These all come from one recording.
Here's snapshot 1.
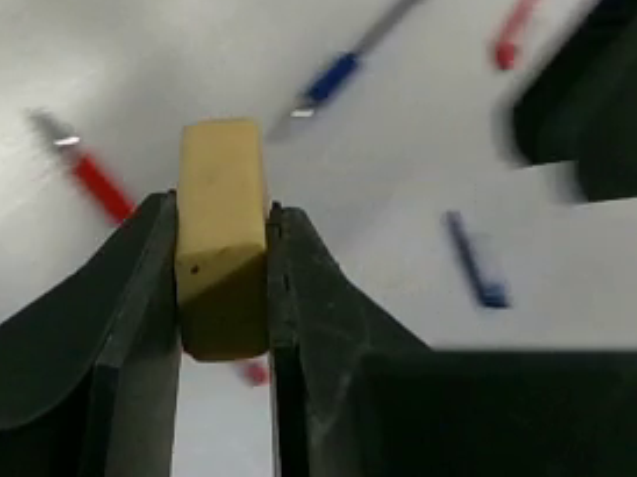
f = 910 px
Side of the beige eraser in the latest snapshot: left.
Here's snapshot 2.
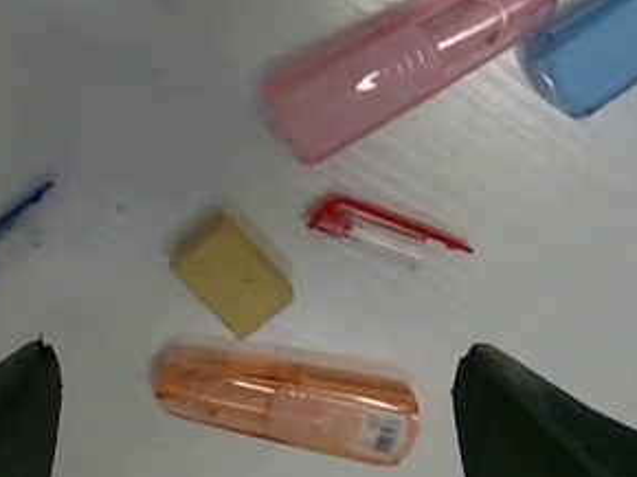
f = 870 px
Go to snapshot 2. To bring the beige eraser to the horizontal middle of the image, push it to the right.
